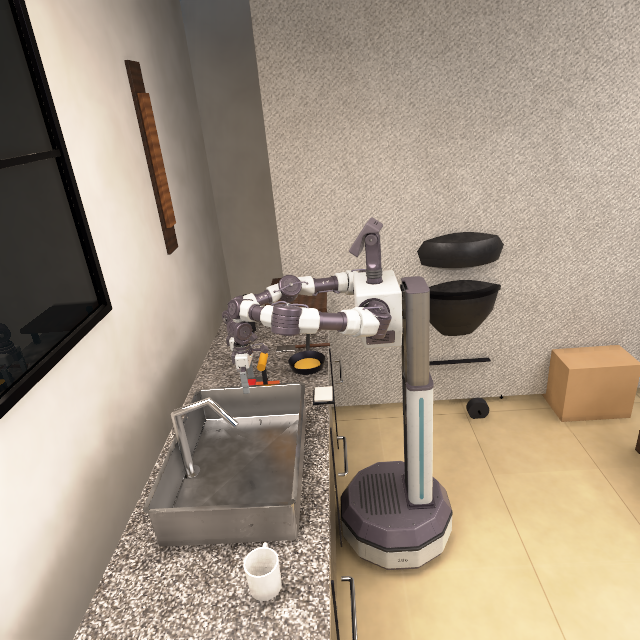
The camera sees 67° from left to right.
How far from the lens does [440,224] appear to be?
2889 mm

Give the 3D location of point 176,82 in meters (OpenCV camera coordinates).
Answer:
(-0.950, -1.572, 3.201)

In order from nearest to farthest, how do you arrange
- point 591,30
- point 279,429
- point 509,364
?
1. point 279,429
2. point 591,30
3. point 509,364

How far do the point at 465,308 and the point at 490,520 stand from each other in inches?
47.75

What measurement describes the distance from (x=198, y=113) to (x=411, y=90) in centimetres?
182.7

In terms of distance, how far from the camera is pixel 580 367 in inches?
118.06

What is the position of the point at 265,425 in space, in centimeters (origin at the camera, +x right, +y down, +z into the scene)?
(-21.6, 41.8, 191.7)

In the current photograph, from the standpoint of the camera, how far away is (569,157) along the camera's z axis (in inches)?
107.14

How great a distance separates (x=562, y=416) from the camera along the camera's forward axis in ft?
10.300

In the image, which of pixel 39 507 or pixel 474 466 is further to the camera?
pixel 474 466

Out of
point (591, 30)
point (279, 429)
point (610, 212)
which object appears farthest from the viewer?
point (610, 212)

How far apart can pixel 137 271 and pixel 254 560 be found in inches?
61.64

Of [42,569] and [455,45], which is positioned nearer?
[42,569]

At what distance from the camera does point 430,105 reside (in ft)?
8.594

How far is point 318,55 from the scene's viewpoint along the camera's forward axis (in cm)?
252.7

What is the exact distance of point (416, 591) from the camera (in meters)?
2.176

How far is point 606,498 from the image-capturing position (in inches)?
100.83

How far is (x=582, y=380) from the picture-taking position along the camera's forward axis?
3025mm

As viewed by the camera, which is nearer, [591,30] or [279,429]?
[279,429]

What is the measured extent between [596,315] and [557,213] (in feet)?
2.496

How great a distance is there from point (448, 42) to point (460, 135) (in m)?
0.464

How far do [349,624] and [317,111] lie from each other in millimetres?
2509

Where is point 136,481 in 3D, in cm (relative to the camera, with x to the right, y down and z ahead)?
(-83.3, 73.3, 219.5)
